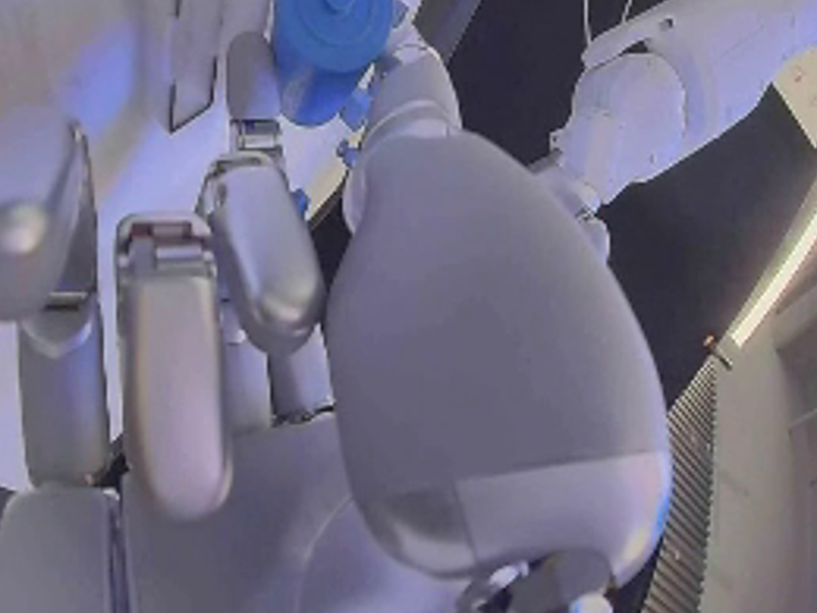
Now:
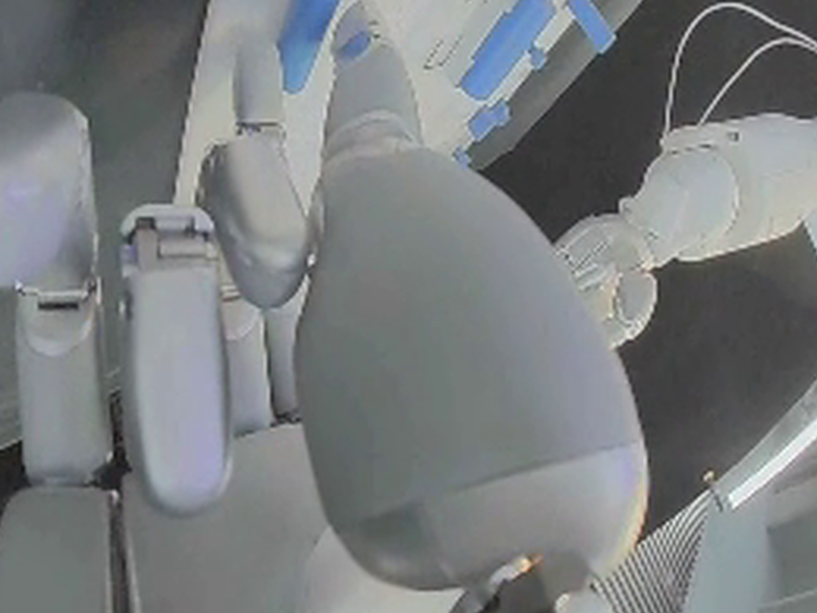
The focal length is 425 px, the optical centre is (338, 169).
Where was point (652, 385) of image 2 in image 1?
[632, 274]
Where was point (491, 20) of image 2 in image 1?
[275, 16]
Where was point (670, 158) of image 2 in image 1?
[597, 74]
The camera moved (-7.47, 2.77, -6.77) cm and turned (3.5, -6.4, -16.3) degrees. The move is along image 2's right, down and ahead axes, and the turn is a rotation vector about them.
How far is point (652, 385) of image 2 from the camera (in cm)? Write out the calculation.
Same point in image 1: (632, 274)
Lens distortion: too large to triangulate
Estimated depth ≈ 86.6 cm
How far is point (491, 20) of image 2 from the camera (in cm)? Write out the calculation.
Same point in image 1: (275, 16)
Lens distortion: too large to triangulate
Estimated depth ≈ 20.9 cm
